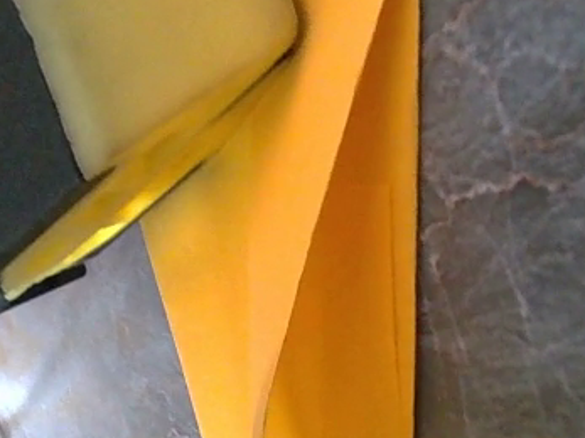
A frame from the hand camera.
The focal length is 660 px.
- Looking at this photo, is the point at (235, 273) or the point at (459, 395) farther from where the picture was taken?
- the point at (235, 273)
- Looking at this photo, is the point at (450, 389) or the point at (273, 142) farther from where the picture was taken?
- the point at (273, 142)
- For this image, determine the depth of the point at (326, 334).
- roughly 0.095 m
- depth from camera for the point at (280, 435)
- roughly 0.101 m
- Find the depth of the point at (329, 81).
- roughly 0.092 m
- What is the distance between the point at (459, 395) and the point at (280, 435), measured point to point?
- roughly 0.032 m
